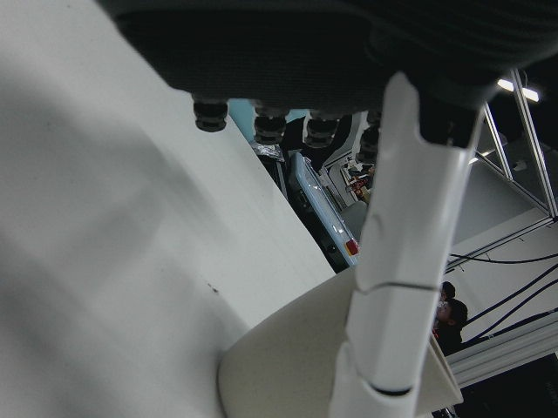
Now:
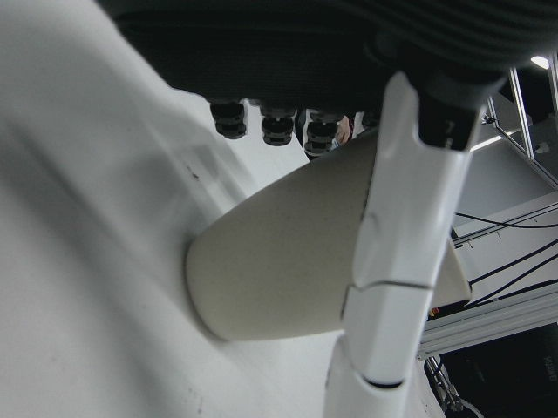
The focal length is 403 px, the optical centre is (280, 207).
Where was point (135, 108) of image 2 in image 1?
[162, 244]
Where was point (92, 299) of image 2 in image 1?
out of view
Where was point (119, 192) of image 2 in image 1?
[161, 336]
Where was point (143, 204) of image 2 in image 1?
[180, 338]
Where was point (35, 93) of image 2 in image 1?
[92, 270]
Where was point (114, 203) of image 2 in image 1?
[159, 348]
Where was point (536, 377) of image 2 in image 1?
[543, 402]
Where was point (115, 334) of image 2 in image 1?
out of view
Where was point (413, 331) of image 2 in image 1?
moved
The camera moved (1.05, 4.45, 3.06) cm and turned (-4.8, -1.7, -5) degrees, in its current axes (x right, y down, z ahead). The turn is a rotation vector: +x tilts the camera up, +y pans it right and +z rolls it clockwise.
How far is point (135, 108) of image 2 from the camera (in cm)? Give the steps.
Same point in image 1: (162, 244)
Lens distortion: small
With the camera's turn undone = (162, 244) rotated by (4.8, 1.7, 5) degrees = (174, 200)
Shift in y = 200 − 108 = 92 px
Pixels from centre = 200 − 207 = -7 px
Depth = (focal length × move down − pixels from centre × move ahead) ÷ shift = (403 × 4.45 − (-7) × 3.06) ÷ 92 = (1793.35 − (-21.42)) ÷ 92 = 1814.77 ÷ 92 = 19.7 cm
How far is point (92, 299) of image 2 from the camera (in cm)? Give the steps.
Same point in image 1: out of view, so can't triangulate
Depth by eye ≈ 12.7 cm
